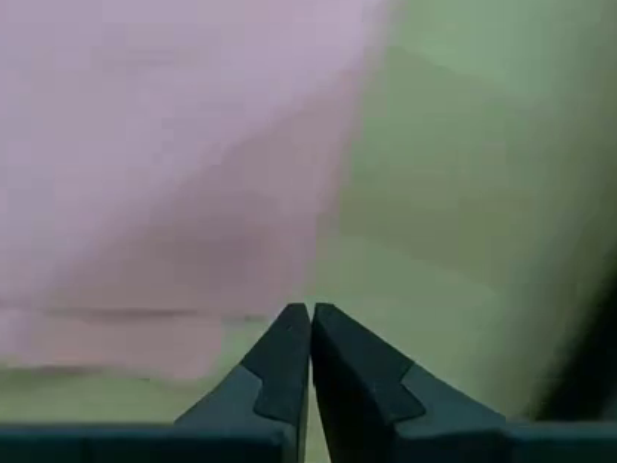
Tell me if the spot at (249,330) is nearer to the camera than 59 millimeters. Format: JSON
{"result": false}
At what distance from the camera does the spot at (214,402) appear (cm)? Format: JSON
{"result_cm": 6}
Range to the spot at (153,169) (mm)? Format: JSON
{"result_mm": 106}
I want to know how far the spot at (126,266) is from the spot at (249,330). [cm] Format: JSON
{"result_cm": 3}
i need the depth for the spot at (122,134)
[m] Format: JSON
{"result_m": 0.10}
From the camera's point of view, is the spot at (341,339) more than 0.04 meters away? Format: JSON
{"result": true}
